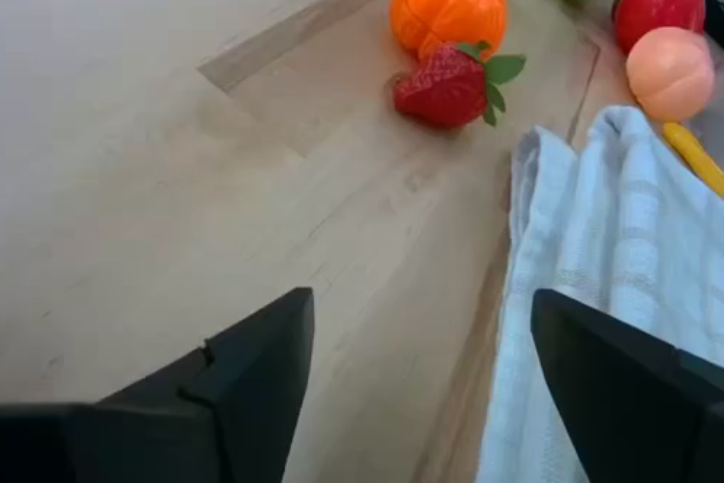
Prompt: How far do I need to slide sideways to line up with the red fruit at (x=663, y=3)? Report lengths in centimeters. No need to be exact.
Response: right: 19 centimeters

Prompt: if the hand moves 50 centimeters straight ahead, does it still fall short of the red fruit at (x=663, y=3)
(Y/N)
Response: N

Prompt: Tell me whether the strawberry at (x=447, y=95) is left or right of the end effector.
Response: right

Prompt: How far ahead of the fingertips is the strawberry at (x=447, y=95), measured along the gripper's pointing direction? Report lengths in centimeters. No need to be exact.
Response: about 9 centimeters

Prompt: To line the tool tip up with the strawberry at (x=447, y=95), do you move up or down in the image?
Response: up

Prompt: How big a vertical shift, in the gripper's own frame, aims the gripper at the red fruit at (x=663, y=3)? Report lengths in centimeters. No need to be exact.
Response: up: 9 centimeters

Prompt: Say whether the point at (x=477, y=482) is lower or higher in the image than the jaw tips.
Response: lower

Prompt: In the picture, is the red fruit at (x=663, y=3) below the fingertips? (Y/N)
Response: N

